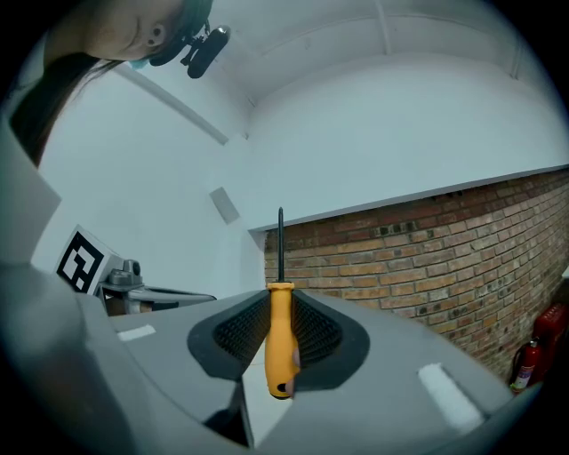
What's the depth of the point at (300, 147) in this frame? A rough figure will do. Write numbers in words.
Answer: seven hundred eighty millimetres
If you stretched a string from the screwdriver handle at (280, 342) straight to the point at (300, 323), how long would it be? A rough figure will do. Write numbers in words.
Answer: twenty-six millimetres
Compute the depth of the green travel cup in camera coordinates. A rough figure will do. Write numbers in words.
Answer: no green travel cup in this image
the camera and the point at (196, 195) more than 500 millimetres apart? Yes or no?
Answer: yes
